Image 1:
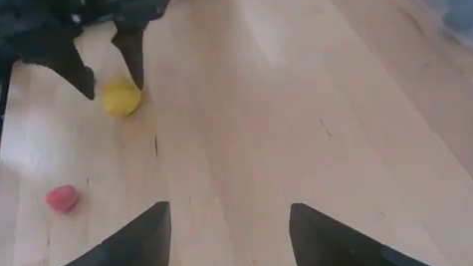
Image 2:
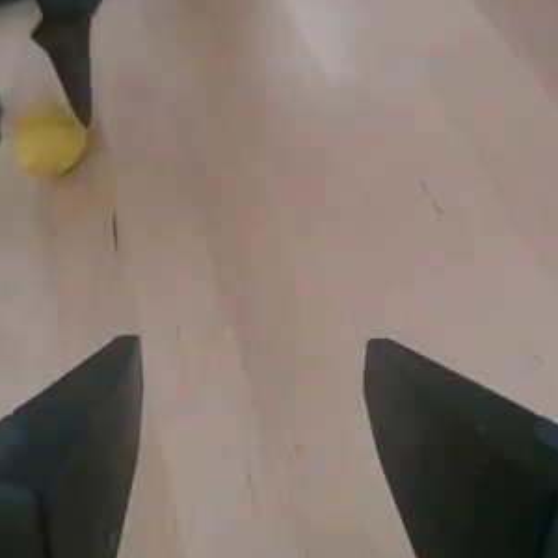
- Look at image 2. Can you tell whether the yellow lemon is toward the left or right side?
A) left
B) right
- A
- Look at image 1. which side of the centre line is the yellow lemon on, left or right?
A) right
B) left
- B
